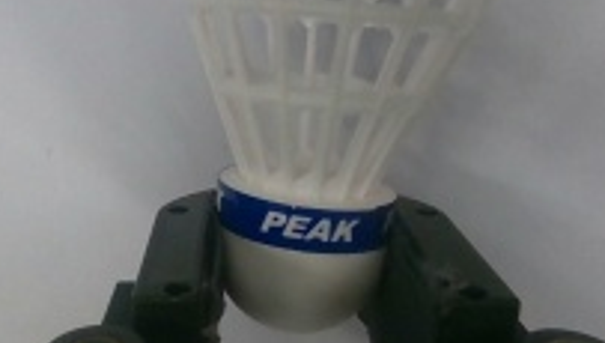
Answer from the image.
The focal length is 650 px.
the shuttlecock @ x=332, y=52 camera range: 0.07 m.
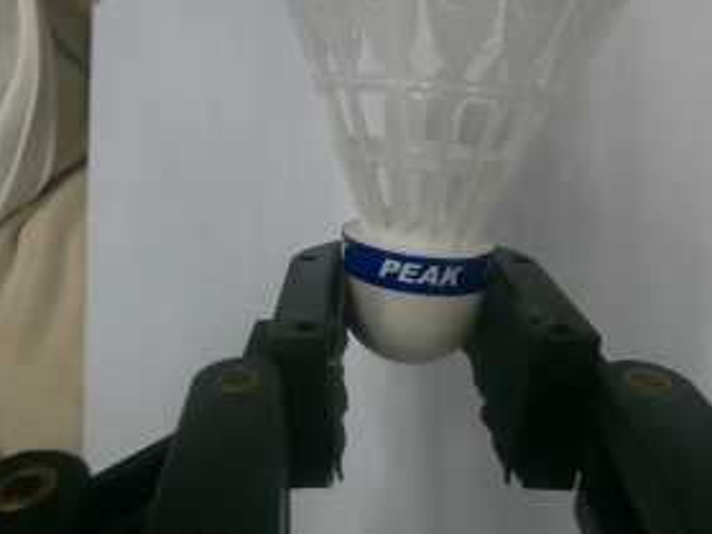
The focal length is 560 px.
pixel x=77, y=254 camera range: 0.24 m.
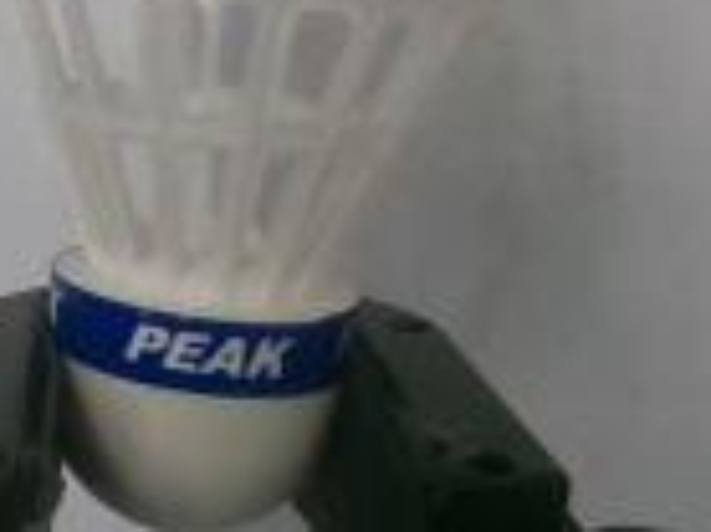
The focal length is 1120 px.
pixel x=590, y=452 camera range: 0.17 m.
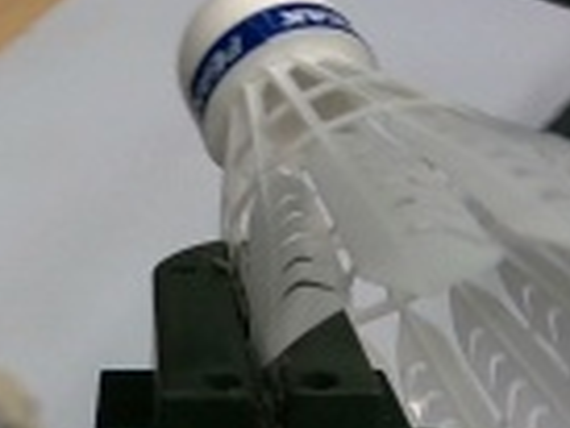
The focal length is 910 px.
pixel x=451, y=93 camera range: 0.57 m.
